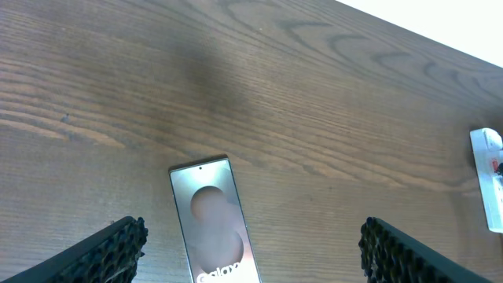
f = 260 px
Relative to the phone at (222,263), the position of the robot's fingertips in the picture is higher.
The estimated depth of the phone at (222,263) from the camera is 30.0 centimetres.
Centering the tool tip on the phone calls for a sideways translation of 3.6 centimetres left.
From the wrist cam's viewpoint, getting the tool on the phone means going down.
